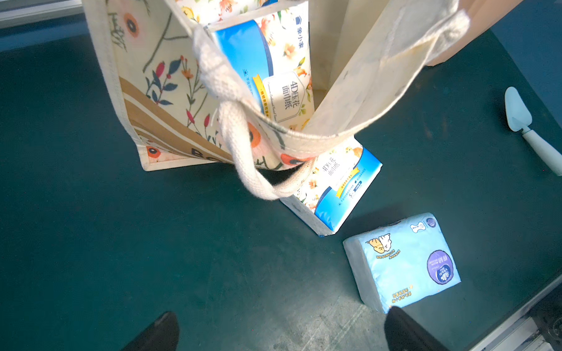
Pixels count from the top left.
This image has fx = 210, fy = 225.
The camera is separated from the floral pack near 336,187 by twenty-nine centimetres.
In camera coordinates, the spot at 499,63 has a depth of fifty-two centimetres.
Of the spot at 414,208 and the pale blue pack near 405,260, the camera is closer to the pale blue pack near 405,260.
